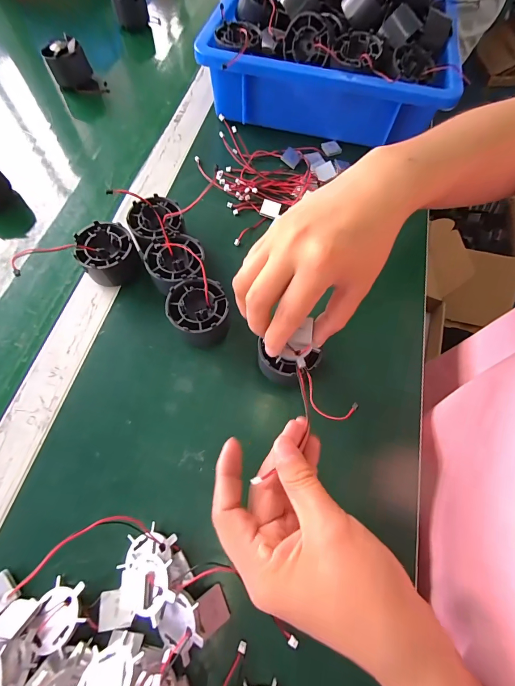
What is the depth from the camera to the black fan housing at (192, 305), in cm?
27.6
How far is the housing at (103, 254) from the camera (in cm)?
29.5
